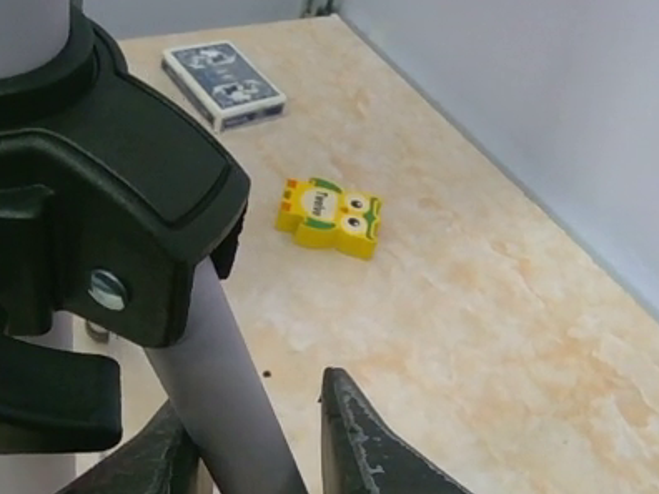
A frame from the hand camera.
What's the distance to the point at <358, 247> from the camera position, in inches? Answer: 19.3 inches, roughly.
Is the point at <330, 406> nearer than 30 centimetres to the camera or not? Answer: yes
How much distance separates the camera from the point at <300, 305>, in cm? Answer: I'd estimate 45.2 centimetres.
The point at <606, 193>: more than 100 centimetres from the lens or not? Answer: no
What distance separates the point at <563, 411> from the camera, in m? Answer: About 0.446 metres from the camera.
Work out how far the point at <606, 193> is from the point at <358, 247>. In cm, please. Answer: It's about 22.1 centimetres.
